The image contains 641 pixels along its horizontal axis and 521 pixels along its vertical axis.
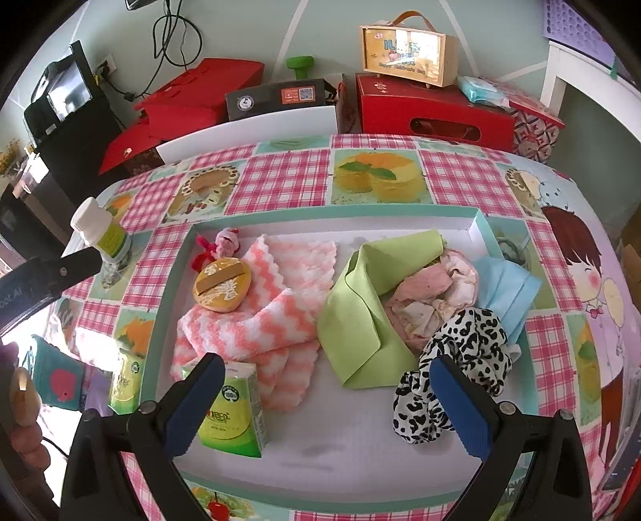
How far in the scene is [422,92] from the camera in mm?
352

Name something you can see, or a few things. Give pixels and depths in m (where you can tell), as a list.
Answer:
- folded green cloth [361,317]: 0.149 m
- green tissue pack [228,413]: 0.123 m
- leopard-print scrunchie [461,361]
- pink-and-white zigzag cloth [277,305]: 0.156 m
- blue mask [509,289]: 0.138 m
- tray [188,257]: 0.223 m

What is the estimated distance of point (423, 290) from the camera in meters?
0.16

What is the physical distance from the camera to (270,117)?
357 millimetres

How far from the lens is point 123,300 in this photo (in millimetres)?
232

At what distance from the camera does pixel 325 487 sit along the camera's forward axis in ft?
0.41

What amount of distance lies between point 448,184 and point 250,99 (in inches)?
14.05

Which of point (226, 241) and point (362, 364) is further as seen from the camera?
point (226, 241)

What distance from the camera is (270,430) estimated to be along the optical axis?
0.15 metres

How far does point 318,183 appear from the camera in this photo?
0.910ft

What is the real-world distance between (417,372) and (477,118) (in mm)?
486

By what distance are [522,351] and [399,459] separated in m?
0.12

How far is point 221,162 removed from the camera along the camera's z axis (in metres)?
0.34

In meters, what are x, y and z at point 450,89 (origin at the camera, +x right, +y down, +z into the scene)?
(0.283, -0.435, 0.371)

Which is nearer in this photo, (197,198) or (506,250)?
(506,250)

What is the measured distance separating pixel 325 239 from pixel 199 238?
0.13m

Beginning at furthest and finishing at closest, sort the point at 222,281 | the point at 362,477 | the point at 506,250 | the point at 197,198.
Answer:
1. the point at 197,198
2. the point at 506,250
3. the point at 222,281
4. the point at 362,477

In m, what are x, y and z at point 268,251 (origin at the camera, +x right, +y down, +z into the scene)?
(-0.048, -0.027, 0.206)
